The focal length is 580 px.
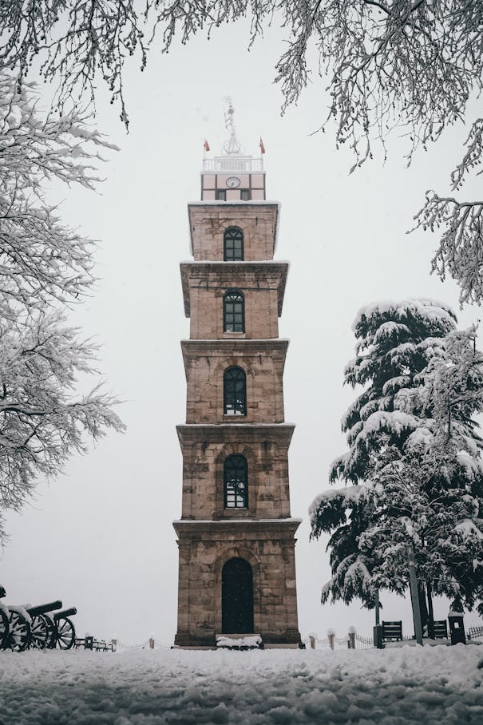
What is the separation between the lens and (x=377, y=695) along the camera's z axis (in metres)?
3.48

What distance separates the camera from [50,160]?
7.74 metres

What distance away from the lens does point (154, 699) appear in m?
3.51

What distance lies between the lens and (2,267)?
817 centimetres

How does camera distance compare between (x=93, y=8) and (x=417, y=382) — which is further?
(x=417, y=382)

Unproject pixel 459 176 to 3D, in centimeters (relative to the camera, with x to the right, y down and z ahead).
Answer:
(299, -256, 791)

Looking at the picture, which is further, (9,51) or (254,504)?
(254,504)

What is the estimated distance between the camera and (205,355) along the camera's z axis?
24.6m

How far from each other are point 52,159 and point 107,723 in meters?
6.89

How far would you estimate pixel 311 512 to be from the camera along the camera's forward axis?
2027 cm

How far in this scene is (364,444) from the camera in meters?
19.9

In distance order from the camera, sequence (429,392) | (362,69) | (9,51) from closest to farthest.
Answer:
(9,51) → (362,69) → (429,392)

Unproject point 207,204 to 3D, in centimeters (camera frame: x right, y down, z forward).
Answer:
(-164, -758, 2742)

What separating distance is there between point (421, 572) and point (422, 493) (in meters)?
2.21

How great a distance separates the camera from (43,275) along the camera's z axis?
8021mm

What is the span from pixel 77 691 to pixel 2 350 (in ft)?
44.7

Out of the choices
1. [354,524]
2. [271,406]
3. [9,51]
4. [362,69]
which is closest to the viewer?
[9,51]

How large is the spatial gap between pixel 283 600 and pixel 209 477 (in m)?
5.21

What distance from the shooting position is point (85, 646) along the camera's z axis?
22140 mm

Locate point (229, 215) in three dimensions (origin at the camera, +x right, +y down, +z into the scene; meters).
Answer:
(-0.57, -7.04, 27.44)

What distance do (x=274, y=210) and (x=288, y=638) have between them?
18445 millimetres

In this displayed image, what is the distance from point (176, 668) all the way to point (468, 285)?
22.4ft

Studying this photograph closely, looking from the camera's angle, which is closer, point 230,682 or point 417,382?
point 230,682
